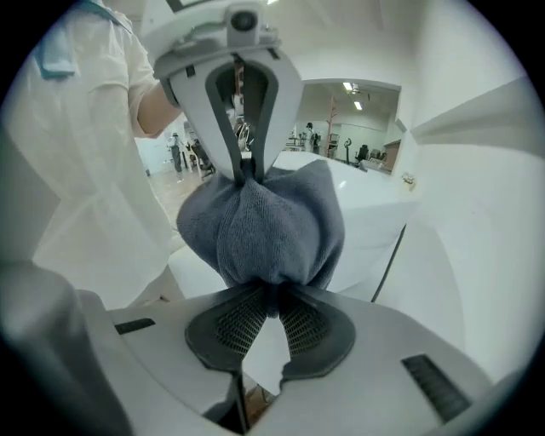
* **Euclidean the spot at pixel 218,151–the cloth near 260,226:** 0.060 m
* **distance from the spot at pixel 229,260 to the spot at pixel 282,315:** 0.068 m
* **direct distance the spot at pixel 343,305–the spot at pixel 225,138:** 0.128 m
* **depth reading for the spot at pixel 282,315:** 0.099 m
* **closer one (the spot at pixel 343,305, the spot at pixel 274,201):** the spot at pixel 343,305
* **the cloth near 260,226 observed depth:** 0.091 m
